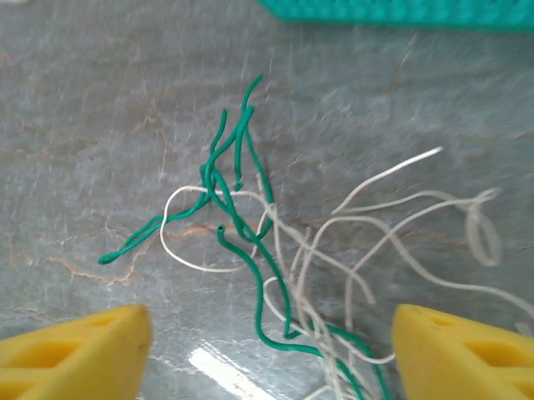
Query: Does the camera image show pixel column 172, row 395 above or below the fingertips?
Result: below
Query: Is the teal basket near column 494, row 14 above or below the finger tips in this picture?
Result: above
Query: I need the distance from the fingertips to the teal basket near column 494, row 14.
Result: around 16.9 centimetres
